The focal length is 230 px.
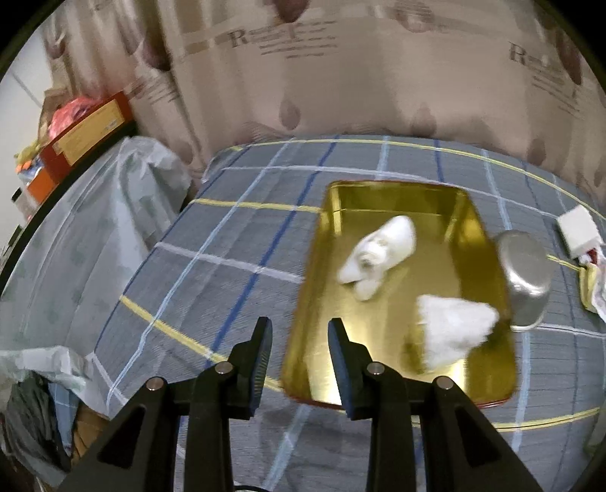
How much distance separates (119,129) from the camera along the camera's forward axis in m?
0.497

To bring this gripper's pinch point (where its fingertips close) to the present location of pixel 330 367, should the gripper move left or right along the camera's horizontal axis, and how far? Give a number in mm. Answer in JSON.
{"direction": "right", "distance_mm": 27}

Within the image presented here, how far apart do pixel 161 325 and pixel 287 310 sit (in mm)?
160

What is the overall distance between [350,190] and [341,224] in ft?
0.148

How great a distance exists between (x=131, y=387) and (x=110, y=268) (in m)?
0.568

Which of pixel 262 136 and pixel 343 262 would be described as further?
pixel 262 136

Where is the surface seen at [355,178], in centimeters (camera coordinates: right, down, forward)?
(8.9, -12.9, 34.1)

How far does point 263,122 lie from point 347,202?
36.6 centimetres

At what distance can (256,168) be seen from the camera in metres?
0.427

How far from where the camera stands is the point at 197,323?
0.236m

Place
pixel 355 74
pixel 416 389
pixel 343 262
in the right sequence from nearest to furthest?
pixel 416 389
pixel 343 262
pixel 355 74

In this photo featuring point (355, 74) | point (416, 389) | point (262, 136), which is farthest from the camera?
point (262, 136)

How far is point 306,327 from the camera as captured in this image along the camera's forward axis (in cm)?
19.2

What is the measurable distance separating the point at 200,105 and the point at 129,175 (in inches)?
14.91

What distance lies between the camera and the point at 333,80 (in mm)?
348

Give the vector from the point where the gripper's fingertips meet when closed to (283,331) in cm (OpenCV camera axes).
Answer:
(-1.4, 3.3, 8.4)

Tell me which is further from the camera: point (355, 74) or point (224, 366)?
point (355, 74)

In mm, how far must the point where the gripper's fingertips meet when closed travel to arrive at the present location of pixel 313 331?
82

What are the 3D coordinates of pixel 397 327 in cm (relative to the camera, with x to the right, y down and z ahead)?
(9.1, 6.1, 19.5)

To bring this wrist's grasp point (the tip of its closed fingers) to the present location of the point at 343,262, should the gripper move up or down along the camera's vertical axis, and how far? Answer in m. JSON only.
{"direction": "up", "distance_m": 0.034}

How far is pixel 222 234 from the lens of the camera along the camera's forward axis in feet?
1.060

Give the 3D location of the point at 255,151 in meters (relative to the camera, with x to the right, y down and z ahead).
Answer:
(-0.098, -0.251, 0.483)

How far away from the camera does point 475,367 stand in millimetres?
149

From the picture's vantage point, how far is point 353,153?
39.0 centimetres

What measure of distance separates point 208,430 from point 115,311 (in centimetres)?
34.3

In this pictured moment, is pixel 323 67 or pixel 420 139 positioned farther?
pixel 420 139

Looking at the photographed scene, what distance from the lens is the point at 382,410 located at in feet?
0.180
